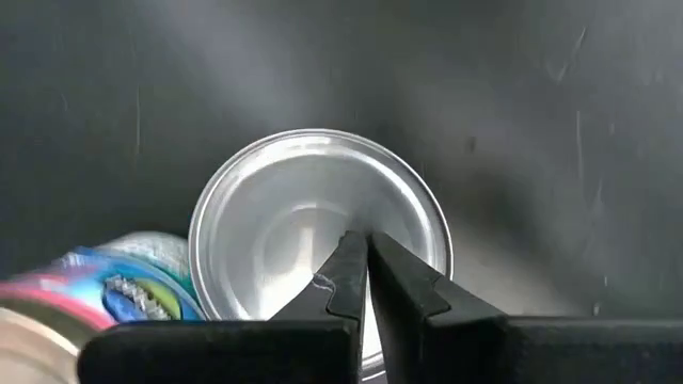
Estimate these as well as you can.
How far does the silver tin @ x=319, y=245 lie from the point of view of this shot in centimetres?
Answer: About 13.5 centimeters.
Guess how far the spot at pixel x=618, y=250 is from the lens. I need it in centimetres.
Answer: About 13.1 centimeters.
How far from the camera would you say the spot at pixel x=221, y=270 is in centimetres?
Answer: About 12.9 centimeters.
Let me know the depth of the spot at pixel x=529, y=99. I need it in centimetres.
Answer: About 12.7 centimeters.
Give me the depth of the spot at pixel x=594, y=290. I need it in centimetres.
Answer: About 13.5 centimeters.
